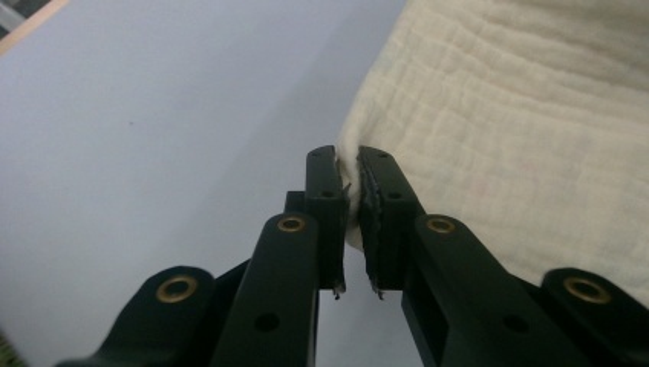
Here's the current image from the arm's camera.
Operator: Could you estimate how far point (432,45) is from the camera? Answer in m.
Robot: It's 0.193 m away.
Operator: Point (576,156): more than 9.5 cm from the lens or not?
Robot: Yep
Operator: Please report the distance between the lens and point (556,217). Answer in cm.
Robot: Roughly 17.7 cm.
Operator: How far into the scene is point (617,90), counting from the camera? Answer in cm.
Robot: Close to 19.6 cm.
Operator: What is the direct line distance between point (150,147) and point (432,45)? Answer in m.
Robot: ~0.197 m
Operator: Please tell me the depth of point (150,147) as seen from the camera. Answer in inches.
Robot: Close to 9.1 in.
